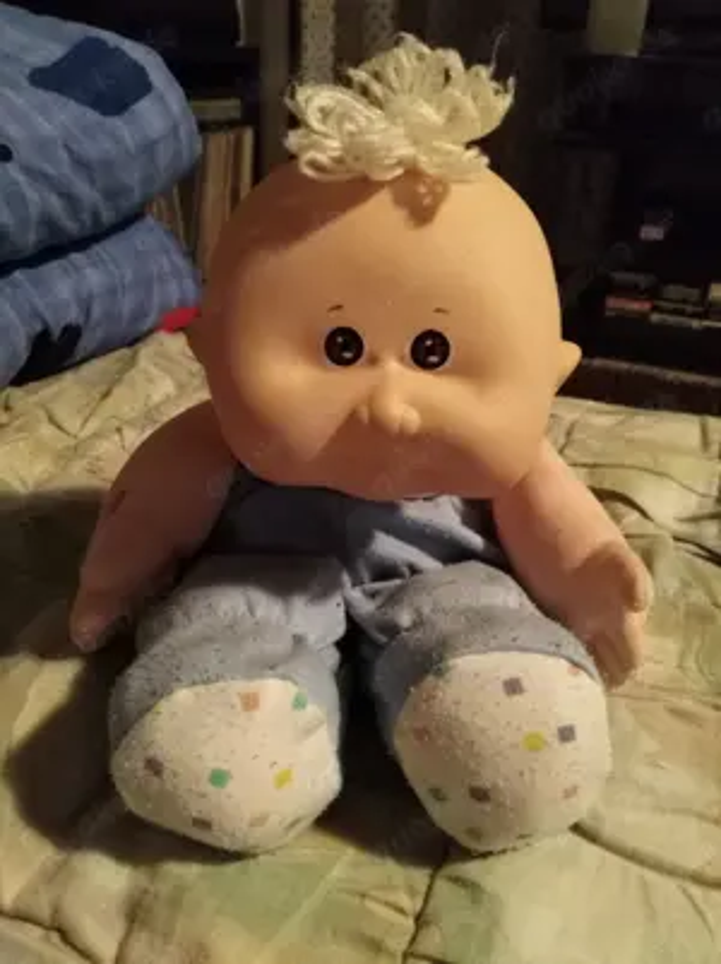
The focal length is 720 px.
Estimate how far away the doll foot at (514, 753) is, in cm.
26.4
